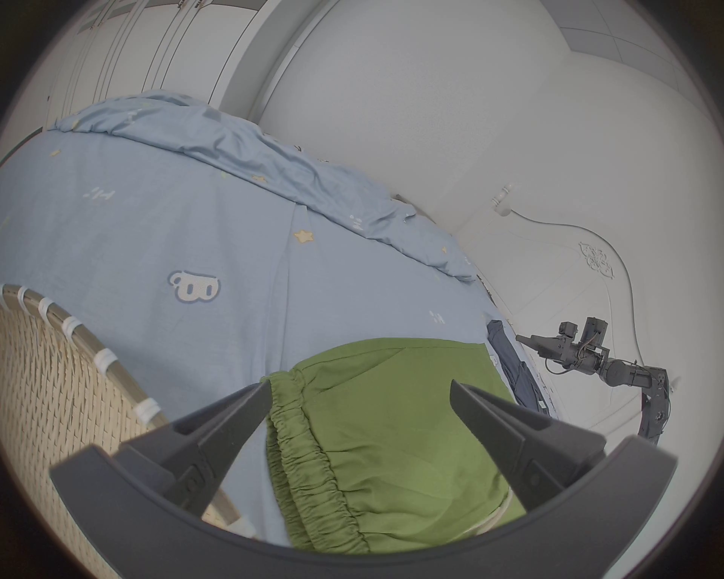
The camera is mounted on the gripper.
<question>Say how far point (536,326) is from point (356,417). Use m. No need to be exact. Format: JSON</question>
<answer>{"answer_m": 1.03}</answer>
<question>How far back from the lens is point (343,269)? Use m. No need to be exact. Format: JSON</question>
<answer>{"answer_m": 0.31}</answer>
<question>what depth is point (190,340) at
Use m. No need to be exact. Format: JSON</question>
<answer>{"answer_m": 0.12}</answer>
